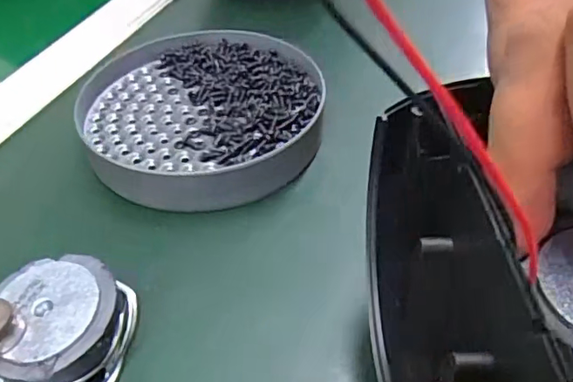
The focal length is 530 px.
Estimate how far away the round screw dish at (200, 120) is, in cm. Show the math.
Edges: (74, 120), (322, 120)
Real size ≈ 11.6 cm
Size in the image = 322 - 74 = 248 px
Distance from the camera = focal length · real size / size in the image = 530 · 11.6 / 248 = 24.8 cm
